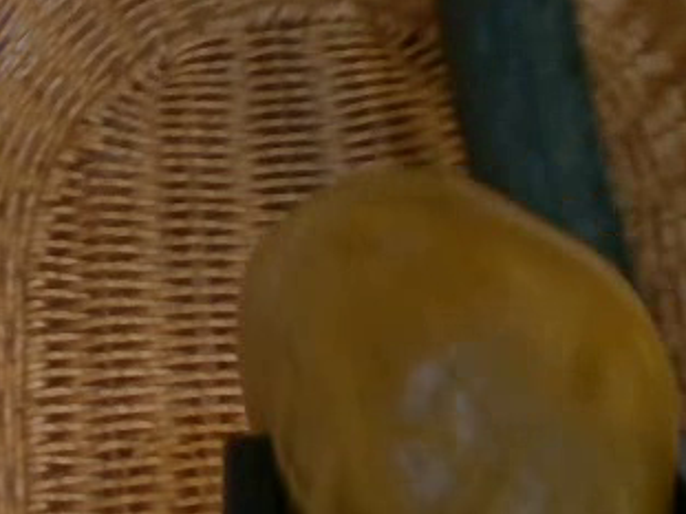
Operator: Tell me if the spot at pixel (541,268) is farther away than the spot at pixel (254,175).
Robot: Nope.
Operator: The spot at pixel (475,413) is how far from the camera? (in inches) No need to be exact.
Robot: I'd say 6 inches.
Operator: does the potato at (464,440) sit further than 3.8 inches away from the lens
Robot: Yep.
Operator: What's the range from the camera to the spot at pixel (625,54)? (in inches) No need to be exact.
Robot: Somewhere near 16 inches.
